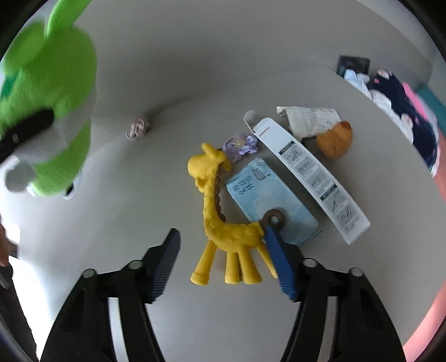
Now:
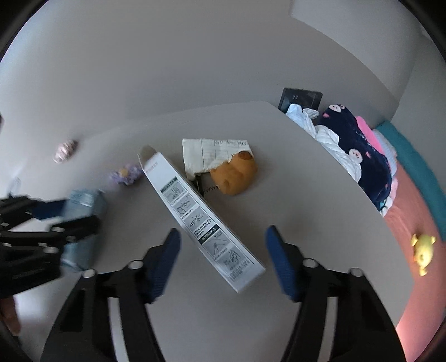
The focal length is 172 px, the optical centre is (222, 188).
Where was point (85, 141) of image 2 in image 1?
[160, 117]
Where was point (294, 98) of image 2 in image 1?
[348, 64]
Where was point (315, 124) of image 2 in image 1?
[369, 89]
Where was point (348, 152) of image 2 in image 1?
[400, 117]
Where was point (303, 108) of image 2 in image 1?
[356, 73]
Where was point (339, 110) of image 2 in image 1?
[387, 77]
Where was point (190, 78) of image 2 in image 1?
[261, 49]
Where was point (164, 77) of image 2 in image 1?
[237, 48]
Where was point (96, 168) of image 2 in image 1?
[187, 140]
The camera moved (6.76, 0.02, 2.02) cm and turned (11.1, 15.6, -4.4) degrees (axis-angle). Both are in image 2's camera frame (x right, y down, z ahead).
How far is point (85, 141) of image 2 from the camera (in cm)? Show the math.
Match in image 1: (160, 117)
Lens distortion: too large to triangulate
Estimated depth ≈ 20.5 cm
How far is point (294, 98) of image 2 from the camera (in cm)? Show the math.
Match in image 1: (348, 64)
Lens distortion: too large to triangulate
Estimated depth ≈ 35.6 cm
